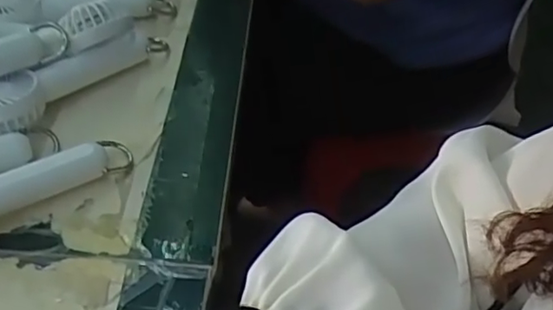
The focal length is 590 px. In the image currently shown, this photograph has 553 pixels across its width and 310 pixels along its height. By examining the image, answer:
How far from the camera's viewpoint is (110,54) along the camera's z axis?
0.451 metres

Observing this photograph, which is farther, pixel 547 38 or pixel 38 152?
pixel 547 38

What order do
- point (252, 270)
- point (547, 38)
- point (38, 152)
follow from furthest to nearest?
1. point (547, 38)
2. point (38, 152)
3. point (252, 270)

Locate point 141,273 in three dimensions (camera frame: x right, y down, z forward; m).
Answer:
(-0.081, 0.072, 0.353)

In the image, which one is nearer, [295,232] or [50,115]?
[295,232]

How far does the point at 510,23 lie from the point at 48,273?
0.542 meters

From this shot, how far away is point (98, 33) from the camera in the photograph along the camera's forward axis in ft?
1.424

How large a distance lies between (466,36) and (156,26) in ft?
1.109

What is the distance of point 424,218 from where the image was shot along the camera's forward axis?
1.109ft

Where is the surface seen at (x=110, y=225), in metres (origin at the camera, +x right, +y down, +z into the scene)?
(-0.106, 0.045, 0.374)

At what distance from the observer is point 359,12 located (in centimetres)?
60.9

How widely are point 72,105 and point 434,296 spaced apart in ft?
0.941

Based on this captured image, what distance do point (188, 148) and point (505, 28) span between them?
41.7 centimetres

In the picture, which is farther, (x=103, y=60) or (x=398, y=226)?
(x=103, y=60)

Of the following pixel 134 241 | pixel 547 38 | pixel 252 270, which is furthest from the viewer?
pixel 547 38

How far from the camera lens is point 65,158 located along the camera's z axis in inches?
14.76

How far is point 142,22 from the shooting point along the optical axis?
505 mm

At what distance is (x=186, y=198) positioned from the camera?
395mm

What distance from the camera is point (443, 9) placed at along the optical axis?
0.606 metres

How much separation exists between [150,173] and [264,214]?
70.1 cm

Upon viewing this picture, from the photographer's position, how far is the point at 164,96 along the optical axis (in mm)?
451

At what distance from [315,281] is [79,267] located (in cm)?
14.9

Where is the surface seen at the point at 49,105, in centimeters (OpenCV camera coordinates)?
(-16.8, -3.7, 42.7)
